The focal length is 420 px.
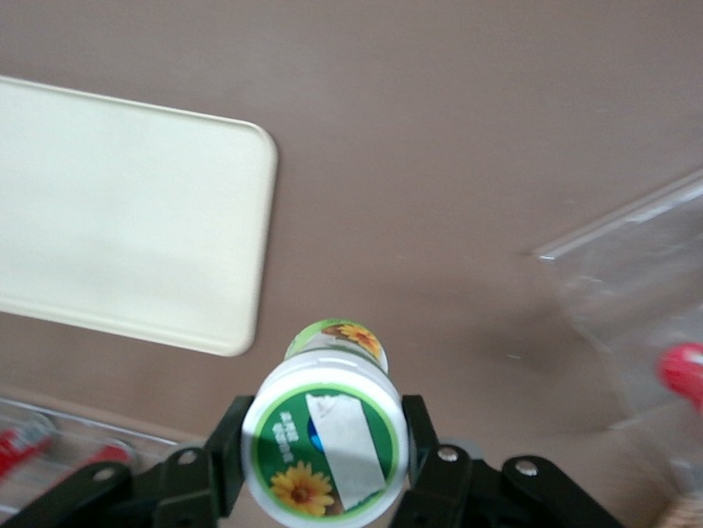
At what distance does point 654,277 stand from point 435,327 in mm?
243

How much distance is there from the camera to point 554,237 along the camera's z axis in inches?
17.97

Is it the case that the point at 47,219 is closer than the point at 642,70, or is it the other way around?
the point at 642,70

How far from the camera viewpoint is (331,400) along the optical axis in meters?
0.129

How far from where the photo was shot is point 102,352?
20.47 inches

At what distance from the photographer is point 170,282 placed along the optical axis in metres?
0.493

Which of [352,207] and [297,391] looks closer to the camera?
[297,391]

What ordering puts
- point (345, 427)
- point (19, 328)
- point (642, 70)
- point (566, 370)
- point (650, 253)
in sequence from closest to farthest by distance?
point (345, 427)
point (642, 70)
point (650, 253)
point (566, 370)
point (19, 328)

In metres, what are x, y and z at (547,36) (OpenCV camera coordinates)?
(0.190, -0.226, 0.417)

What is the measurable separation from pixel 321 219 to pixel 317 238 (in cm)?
2.1

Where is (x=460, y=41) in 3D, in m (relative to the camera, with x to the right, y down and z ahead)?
(0.105, -0.224, 0.422)

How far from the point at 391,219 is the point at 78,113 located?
36.2cm

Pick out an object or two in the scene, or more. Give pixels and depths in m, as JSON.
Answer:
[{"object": "green-bodied gum bottle", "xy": [325, 446], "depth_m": 0.129}]

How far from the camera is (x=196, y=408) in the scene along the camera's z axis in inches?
20.79

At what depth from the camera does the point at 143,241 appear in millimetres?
485

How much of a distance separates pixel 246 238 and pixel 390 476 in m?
0.383

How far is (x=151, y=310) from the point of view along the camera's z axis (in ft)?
1.648

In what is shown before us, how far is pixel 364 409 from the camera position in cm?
12.9
